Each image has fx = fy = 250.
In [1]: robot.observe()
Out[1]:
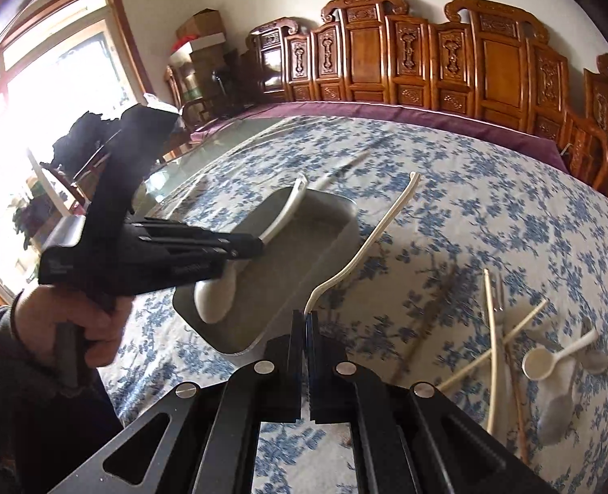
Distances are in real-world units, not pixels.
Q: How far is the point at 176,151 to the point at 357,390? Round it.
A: 205 centimeters
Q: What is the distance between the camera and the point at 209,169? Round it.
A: The depth is 58 centimeters.
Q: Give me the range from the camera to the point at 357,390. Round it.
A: Roughly 7 centimeters from the viewpoint.
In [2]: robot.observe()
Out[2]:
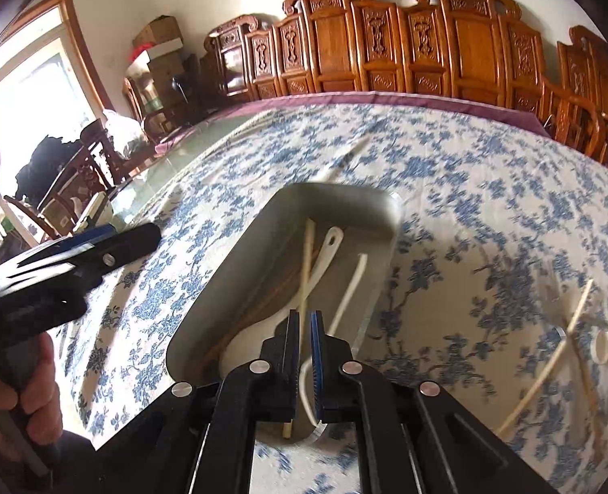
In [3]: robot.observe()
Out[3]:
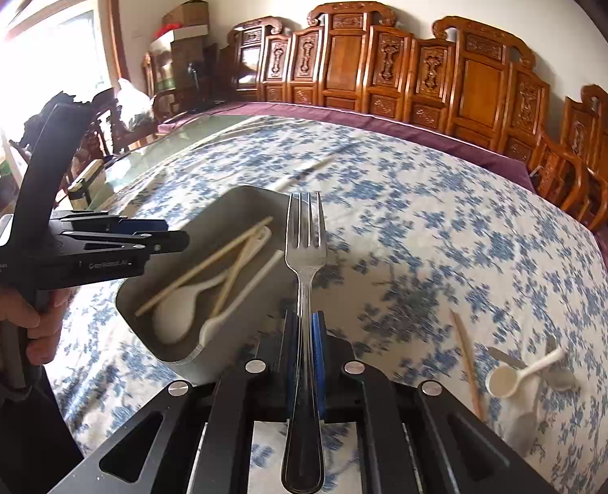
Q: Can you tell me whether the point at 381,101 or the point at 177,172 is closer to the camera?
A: The point at 177,172.
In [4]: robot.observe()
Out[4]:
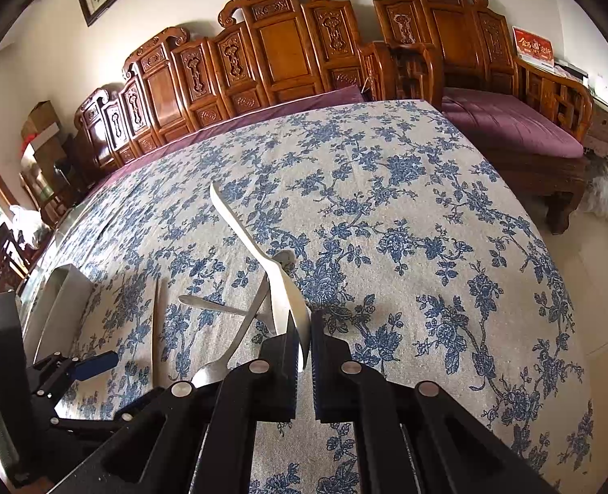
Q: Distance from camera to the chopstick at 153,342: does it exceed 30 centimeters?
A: nope
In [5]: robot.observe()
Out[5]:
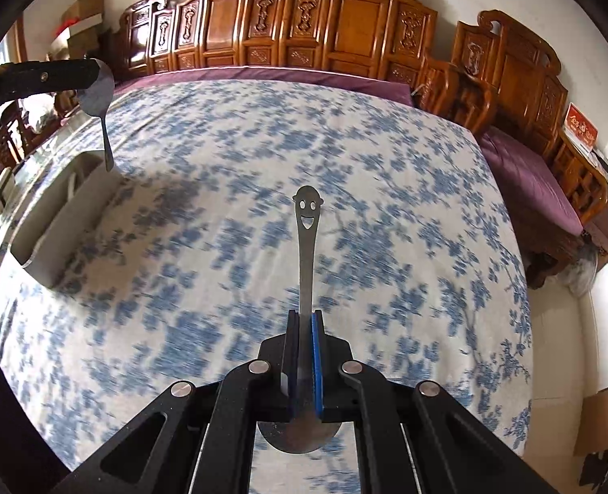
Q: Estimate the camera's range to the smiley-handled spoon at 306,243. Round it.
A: 15 centimeters from the camera.
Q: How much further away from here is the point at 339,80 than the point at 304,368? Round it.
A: 75 centimeters more distance.
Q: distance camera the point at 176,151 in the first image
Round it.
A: About 166 centimeters from the camera.
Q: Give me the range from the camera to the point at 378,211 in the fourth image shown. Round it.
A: 23 centimeters or so.
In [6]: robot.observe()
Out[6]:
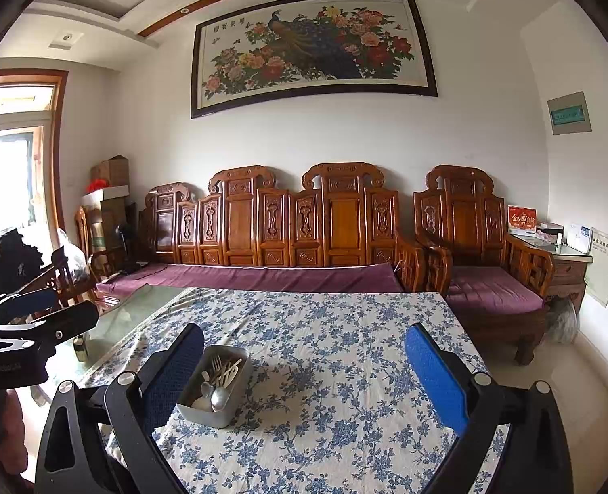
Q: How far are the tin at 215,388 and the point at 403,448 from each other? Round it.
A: My estimate is 40 centimeters.
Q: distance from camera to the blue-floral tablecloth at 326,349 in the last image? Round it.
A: Roughly 61 centimeters.
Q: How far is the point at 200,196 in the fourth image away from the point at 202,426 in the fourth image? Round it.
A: Estimated: 34 centimeters.
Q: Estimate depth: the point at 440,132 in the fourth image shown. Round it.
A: It's 32 centimeters away.
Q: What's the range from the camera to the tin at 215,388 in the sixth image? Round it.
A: The camera is 45 centimeters from the tin at 215,388 in the sixth image.
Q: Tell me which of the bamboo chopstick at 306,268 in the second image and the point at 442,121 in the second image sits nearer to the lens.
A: The bamboo chopstick at 306,268 in the second image is closer to the camera.
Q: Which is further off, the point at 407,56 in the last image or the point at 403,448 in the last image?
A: It would be the point at 407,56 in the last image.
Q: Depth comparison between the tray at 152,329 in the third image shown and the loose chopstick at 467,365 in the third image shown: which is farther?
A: The tray is further away.
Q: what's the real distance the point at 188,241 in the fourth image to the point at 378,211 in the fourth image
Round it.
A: ~22 centimeters
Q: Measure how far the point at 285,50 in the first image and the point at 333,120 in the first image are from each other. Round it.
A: It comes to 114 centimeters.
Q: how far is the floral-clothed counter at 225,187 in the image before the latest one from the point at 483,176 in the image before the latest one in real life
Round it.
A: They're about 43 centimeters apart.
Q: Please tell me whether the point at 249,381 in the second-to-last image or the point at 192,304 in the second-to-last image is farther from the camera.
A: The point at 192,304 in the second-to-last image is deeper.
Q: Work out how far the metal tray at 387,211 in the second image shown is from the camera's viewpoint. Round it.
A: 21 centimeters.
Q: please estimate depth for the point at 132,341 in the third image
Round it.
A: The camera is 21 centimeters from the point at 132,341 in the third image.
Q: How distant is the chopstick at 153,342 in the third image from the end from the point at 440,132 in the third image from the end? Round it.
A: approx 46 centimeters
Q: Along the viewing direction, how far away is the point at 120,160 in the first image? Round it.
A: Close to 9 centimeters.
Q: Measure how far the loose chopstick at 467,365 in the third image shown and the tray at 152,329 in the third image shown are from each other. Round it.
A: Close to 31 centimeters.
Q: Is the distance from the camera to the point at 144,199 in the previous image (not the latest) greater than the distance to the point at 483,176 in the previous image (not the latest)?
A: nope
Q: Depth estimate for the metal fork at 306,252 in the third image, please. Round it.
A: 16 centimeters, roughly.
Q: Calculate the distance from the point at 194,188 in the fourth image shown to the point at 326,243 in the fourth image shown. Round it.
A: ~27 centimeters
